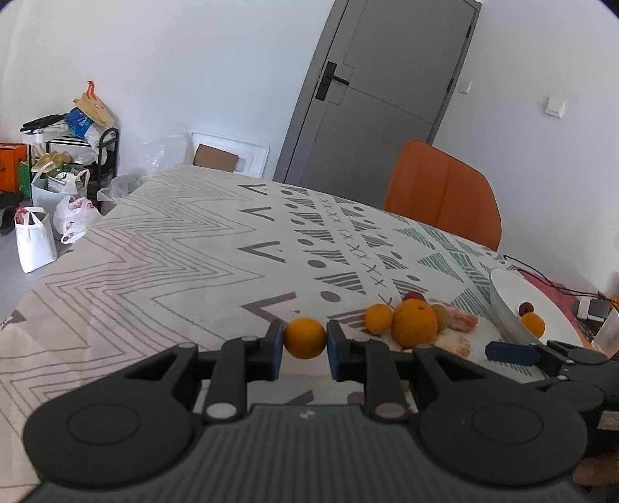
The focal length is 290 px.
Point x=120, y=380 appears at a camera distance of 6.2cm.
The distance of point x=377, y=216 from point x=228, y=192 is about 24.5cm.
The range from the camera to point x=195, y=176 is 37.9cm.
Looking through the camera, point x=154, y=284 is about 18.4cm away.
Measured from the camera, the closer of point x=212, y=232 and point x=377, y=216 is point x=212, y=232.
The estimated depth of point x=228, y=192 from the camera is 36.4cm.
